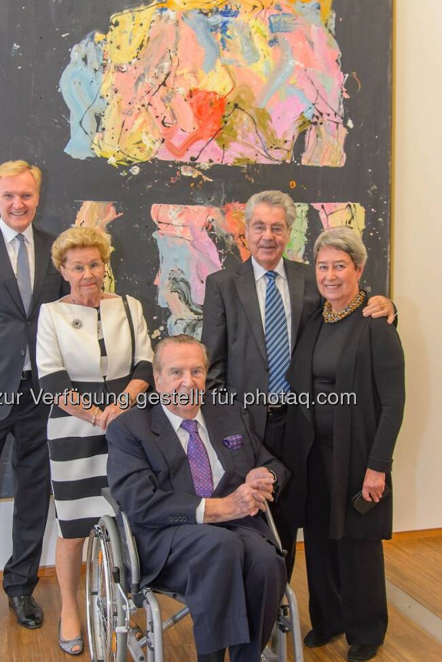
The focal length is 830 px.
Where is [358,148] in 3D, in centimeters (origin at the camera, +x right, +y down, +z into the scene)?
(64, -85, 391)

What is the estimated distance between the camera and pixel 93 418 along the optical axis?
2.83m

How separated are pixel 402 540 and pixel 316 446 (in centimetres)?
146

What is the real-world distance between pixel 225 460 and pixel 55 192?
156 cm

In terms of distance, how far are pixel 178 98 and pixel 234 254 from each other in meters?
0.73

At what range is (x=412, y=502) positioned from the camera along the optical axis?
166 inches

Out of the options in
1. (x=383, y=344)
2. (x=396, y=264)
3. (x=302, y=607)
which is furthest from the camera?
(x=396, y=264)

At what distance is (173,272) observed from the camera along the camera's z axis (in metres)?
3.70

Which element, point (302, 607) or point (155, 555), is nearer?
point (155, 555)

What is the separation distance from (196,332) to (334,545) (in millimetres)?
1164

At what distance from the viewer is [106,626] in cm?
262

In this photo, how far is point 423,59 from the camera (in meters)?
4.01

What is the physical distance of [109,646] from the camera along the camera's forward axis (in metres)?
2.58

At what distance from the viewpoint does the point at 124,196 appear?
11.8 feet

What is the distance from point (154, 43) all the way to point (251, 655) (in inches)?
99.7

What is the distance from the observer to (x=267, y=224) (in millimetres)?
2933

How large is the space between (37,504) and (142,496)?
1.02 m

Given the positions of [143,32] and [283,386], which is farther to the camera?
[143,32]

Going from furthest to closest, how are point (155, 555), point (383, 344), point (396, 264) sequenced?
point (396, 264)
point (383, 344)
point (155, 555)

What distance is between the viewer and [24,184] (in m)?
3.03

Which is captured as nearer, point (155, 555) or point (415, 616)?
point (155, 555)

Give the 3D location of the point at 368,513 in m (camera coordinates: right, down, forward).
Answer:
(0.52, 0.64, 2.93)

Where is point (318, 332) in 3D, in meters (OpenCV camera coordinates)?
(0.34, 0.00, 2.96)
